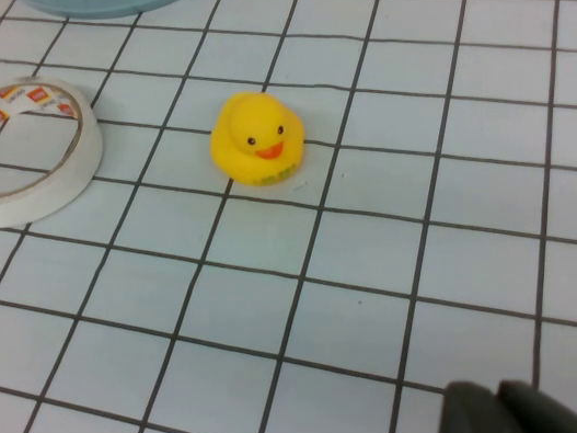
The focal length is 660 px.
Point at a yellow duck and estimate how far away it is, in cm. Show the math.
Position in the image: (256, 143)
Edges: (211, 138), (303, 138)
Size in pixels = 303 - 211 = 92 px
Physical size ≈ 4.5 cm
Depth = focal length × physical size / size in pixels = 660 × 4.5 / 92 = 32.3 cm
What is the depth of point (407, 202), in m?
0.316
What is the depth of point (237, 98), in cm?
32.6
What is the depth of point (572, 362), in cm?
26.2
